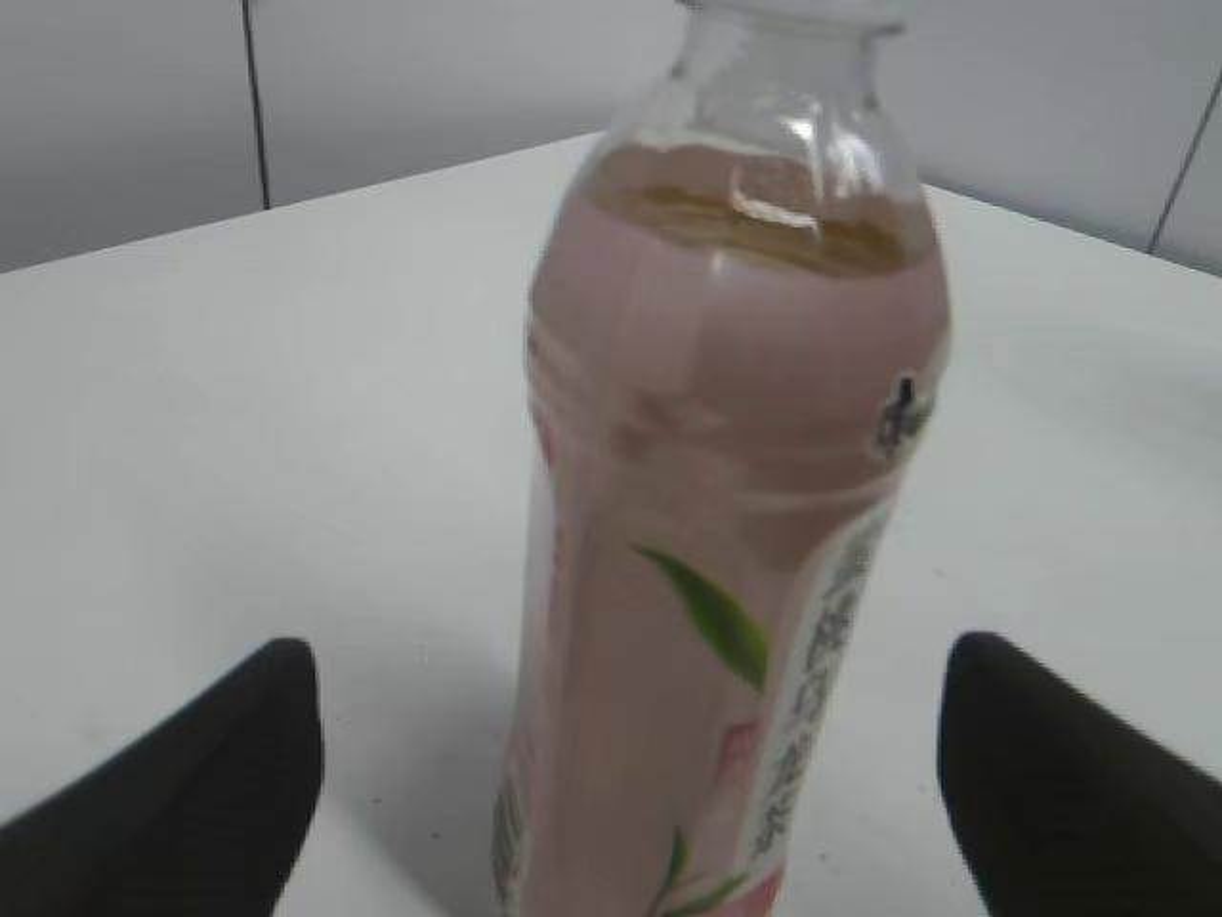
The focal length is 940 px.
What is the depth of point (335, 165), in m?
0.654
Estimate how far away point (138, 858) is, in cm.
7.4
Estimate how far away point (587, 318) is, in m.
0.130
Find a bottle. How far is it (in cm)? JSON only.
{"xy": [739, 323], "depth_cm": 12.0}
